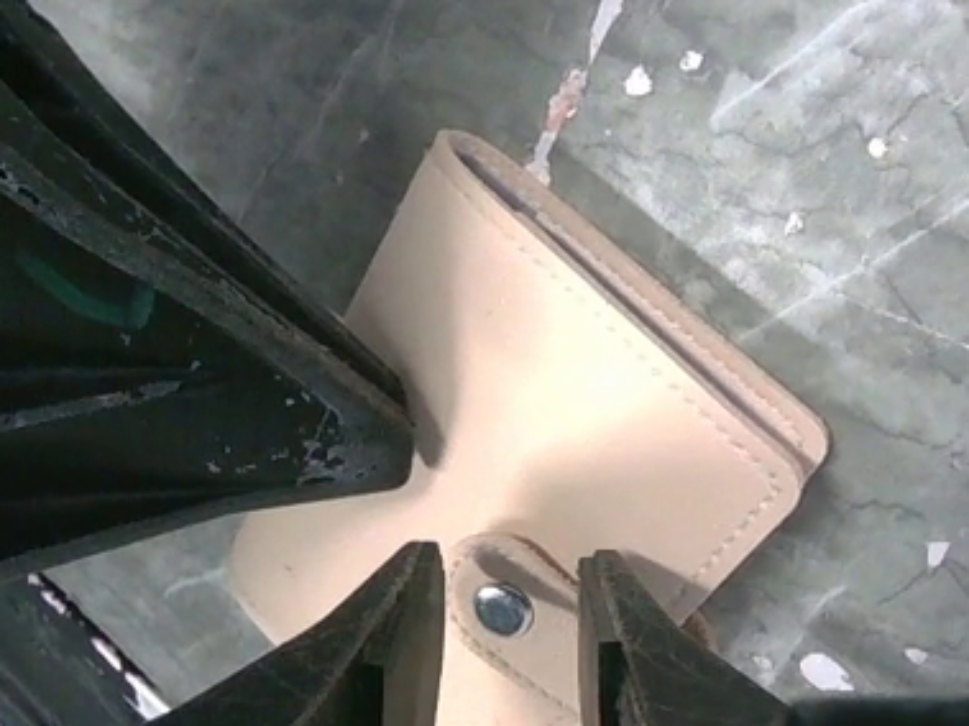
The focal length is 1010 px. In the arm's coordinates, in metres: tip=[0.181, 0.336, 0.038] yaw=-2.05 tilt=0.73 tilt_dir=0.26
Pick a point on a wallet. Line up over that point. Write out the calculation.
Wallet: pixel (589, 420)
Going straight down, the gripper lands at: (556, 532)
Offset right in the picture ≈ 0.004 m
Offset up in the picture ≈ 0.018 m
Picture right, in the arm's axes = (cos(yaw), sin(yaw)) = (cos(-2.05), sin(-2.05)) = (-0.461, -0.887)
Picture up, in the arm's axes = (-sin(yaw), cos(yaw)) = (0.887, -0.461)
Move = offset right · picture right + offset up · picture up = 0.004 · (-0.461, -0.887) + 0.018 · (0.887, -0.461) = (0.014, -0.012) m
Goal = tip + move = (0.181, 0.336) + (0.014, -0.012) = (0.195, 0.324) m
Length of the move = √(0.014² + (-0.012)²) = 0.018 m
Lined up before moving (within 0.02 m)? 0.018 < 0.02, so yes
